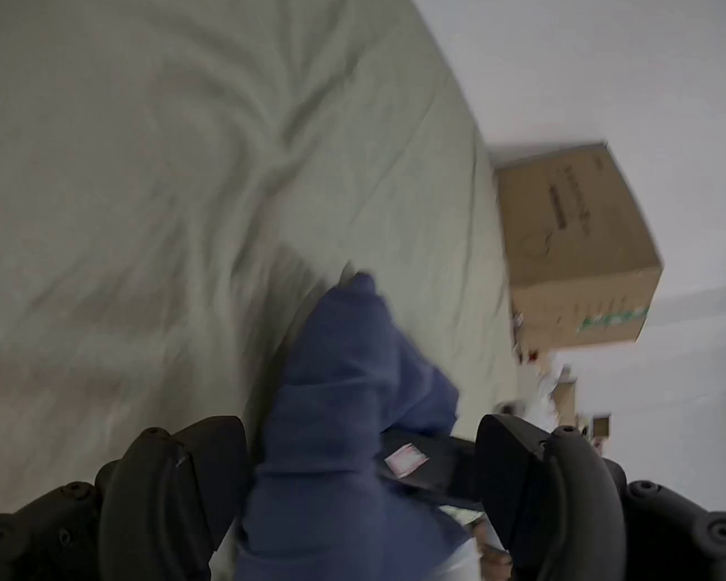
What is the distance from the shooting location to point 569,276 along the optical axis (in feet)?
2.609

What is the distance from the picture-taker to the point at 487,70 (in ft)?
2.766

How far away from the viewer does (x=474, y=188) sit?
2.202 feet

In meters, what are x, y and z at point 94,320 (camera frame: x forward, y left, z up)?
(0.086, 0.095, -0.011)

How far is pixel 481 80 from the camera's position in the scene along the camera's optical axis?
0.880 meters

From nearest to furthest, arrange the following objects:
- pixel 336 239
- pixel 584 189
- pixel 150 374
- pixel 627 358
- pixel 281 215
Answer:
pixel 150 374 < pixel 281 215 < pixel 336 239 < pixel 584 189 < pixel 627 358

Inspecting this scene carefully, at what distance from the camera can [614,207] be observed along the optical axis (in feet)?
2.623

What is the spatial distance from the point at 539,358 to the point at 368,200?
1294 millimetres

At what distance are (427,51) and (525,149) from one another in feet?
2.229

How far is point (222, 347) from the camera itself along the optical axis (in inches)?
5.16

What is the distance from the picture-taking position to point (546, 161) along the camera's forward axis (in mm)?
1055

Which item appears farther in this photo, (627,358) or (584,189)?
(627,358)

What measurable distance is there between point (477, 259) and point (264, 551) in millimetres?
553

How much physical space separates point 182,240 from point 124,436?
0.272 ft

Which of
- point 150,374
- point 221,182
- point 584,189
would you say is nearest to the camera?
point 150,374

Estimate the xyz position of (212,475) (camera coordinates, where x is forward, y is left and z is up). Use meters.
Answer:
(0.075, 0.043, -0.053)

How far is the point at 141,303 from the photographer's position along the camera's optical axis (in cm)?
10.3

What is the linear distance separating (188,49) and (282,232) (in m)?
0.122

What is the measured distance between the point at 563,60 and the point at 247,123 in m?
1.126

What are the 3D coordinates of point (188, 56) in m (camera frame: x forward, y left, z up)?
(0.124, 0.094, 0.126)

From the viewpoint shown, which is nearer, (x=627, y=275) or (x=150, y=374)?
(x=150, y=374)

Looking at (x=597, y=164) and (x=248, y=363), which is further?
(x=597, y=164)

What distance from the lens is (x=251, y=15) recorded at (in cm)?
16.3
